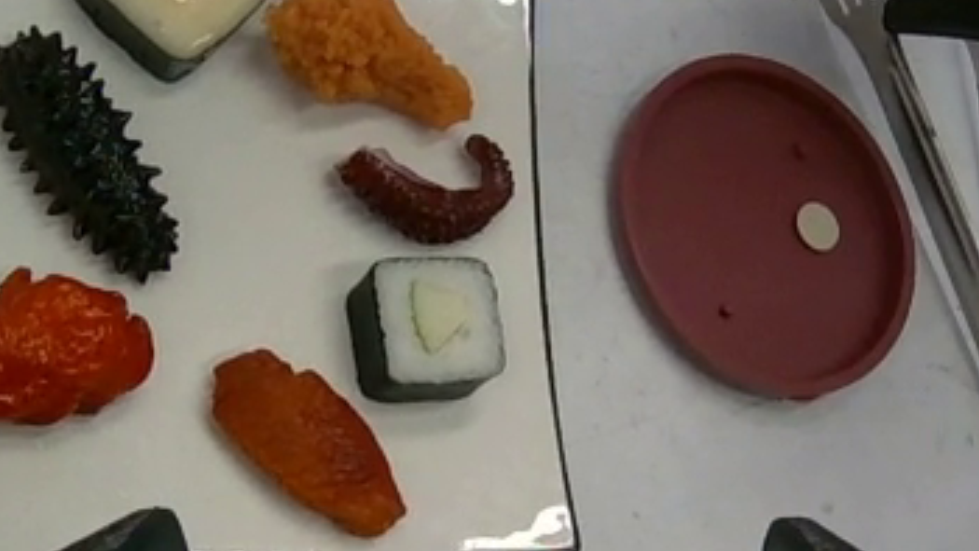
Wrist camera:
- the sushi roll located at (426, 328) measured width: 46 mm
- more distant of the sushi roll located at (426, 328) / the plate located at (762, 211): the plate
